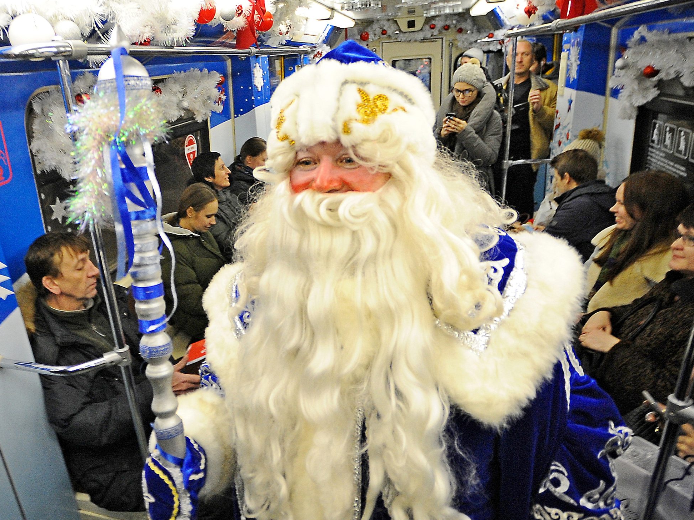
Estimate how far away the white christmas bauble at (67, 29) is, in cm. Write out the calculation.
Opposite edges: (53, 29), (80, 29)
True size: about 10.9 cm
Size in the image = 80 - 53 = 27 px
Focal length: about 520 px
Depth = focal length * true size / size in the image = 520 * 10.9 / 27 = 209.9 cm
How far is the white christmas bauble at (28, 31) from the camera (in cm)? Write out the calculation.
Opposite edges: (7, 32), (54, 33)
True size: about 16.9 cm
Size in the image = sqrt((54 - 7)^2 + (33 - 32)^2) = 47 px
Depth = focal length * true size / size in the image = 520 * 16.9 / 47 = 187.0 cm
